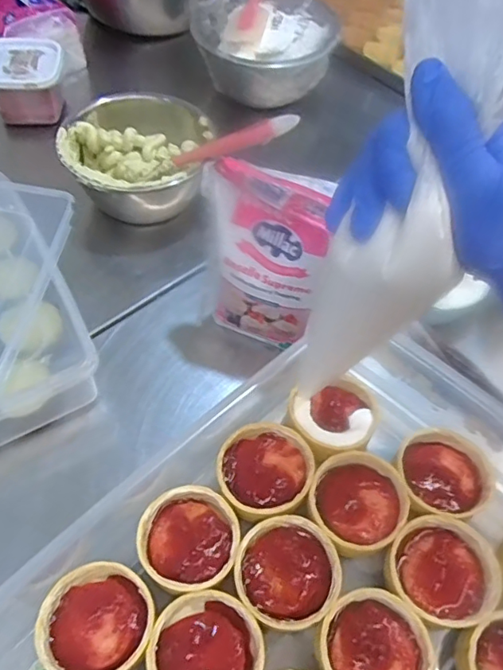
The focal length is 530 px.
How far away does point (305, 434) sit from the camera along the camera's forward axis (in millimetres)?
387

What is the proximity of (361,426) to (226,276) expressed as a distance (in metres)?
0.19

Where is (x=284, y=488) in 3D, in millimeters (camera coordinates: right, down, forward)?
(23, 110, 373)

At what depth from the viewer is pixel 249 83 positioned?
721mm

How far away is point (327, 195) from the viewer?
44.0cm

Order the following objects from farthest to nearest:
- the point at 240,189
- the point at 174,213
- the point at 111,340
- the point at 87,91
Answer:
the point at 87,91, the point at 174,213, the point at 111,340, the point at 240,189

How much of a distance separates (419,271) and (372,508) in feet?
0.62

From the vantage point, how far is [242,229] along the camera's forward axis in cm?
46.5

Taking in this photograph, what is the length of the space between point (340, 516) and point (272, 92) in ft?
1.94

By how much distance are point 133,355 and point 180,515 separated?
226mm

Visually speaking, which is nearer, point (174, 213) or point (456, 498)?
point (456, 498)

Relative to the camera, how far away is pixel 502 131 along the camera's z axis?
23.4 cm

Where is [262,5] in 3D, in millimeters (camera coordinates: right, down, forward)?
(14, -444, 745)

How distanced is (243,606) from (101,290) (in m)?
0.42

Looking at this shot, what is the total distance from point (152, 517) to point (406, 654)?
179mm

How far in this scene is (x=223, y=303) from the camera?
1.712ft

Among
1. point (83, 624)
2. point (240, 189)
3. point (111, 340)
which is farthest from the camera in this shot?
point (111, 340)

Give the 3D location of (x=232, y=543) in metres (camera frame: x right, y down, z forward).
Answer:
(-0.013, 0.137, 0.340)

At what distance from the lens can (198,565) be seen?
33.7 centimetres

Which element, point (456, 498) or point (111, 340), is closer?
point (456, 498)

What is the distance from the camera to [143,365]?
0.54 meters

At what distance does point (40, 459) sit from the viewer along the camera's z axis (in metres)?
0.47

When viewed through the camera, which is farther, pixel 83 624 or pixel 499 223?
pixel 83 624
